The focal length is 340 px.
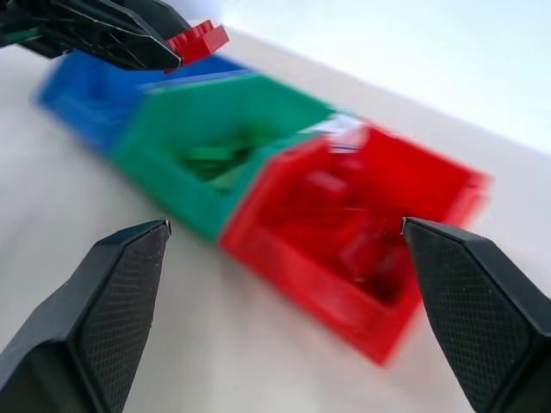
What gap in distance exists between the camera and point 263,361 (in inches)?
7.76

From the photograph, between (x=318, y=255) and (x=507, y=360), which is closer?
(x=507, y=360)

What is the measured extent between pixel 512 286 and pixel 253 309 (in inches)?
7.01

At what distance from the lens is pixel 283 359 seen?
7.85 inches

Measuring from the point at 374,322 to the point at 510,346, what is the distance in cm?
14.1

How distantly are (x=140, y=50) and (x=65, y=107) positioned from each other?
8.07 inches

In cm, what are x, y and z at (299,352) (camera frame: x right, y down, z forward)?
(1.7, 8.8, 20.4)

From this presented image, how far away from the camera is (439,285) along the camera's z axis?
0.082 meters

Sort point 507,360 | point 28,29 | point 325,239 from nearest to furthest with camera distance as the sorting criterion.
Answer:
1. point 507,360
2. point 28,29
3. point 325,239

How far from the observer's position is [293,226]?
0.230m

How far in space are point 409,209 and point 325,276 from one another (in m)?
0.126

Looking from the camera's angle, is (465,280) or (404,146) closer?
(465,280)

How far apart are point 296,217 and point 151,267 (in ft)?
0.532

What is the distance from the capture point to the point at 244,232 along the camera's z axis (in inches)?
8.95

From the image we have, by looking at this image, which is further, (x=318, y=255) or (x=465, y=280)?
(x=318, y=255)

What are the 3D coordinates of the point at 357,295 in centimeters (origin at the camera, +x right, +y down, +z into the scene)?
(5.1, 5.3, 20.0)

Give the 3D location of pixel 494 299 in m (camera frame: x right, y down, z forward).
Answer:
(0.042, 0.018, 0.063)

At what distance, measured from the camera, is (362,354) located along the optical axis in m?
0.205

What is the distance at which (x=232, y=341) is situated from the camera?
0.671ft

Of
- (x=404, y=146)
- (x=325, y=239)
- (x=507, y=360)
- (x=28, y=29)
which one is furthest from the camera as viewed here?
(x=404, y=146)

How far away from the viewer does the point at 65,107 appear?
32.3 centimetres

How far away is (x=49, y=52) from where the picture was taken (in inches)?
7.05
